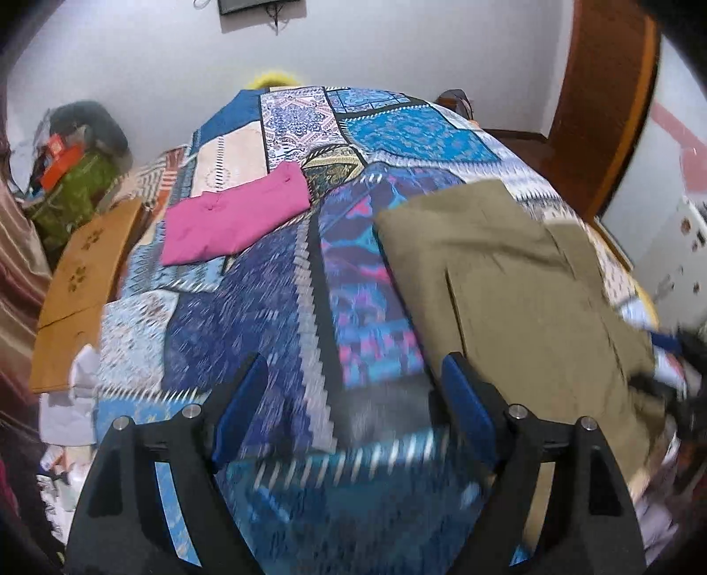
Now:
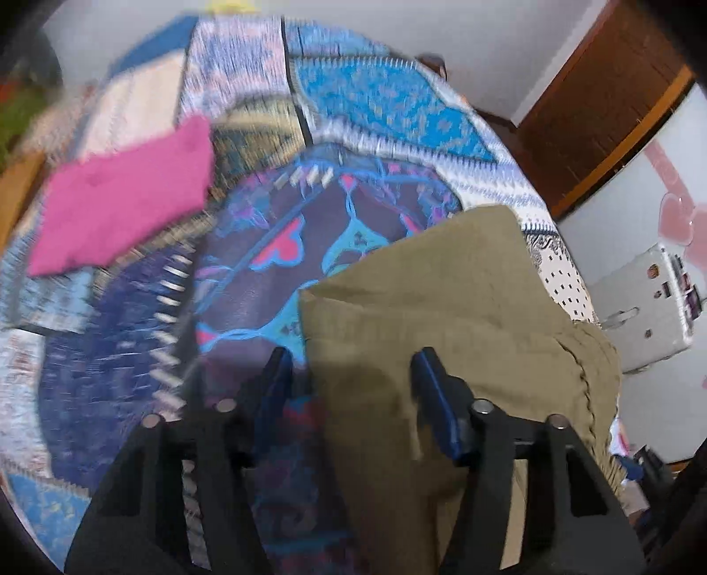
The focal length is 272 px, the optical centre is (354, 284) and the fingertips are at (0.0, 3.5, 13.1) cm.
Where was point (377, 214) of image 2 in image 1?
[411, 192]
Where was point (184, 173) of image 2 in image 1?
[289, 193]
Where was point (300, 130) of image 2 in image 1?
[358, 159]
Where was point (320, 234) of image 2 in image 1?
[379, 202]
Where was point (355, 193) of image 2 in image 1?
[396, 184]
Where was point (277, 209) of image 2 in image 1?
[355, 194]
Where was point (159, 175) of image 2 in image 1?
[270, 197]
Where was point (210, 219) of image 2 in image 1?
[315, 211]
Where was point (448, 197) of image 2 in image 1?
[456, 181]
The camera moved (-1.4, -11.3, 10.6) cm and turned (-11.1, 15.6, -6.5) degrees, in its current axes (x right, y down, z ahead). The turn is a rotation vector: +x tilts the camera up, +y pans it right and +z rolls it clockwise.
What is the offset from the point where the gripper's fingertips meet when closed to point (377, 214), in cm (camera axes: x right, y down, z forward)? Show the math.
In image 1: (411, 192)
Lens distortion: too large to triangulate
Depth by eye ≈ 17.1 cm
Right of the camera ≈ 1.5 cm
Down from the camera ≈ -4.6 cm
From the fingertips = (right, down, depth) - fingertips = (1.5, -4.6, 17.1) - (0.0, 3.5, 13.1) = (1.5, -8.1, 4.0) cm
Between the fingers? no
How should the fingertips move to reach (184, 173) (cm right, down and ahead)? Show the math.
In image 1: (289, 193)
Lens distortion: too large to triangulate
Depth by eye ≈ 19.2 cm
Right of the camera ≈ -15.2 cm
Down from the camera ≈ -10.0 cm
From the fingertips = (right, down, depth) - fingertips = (-15.2, -10.0, 19.2) - (0.0, 3.5, 13.1) = (-15.2, -13.5, 6.1) cm
Between the fingers? no
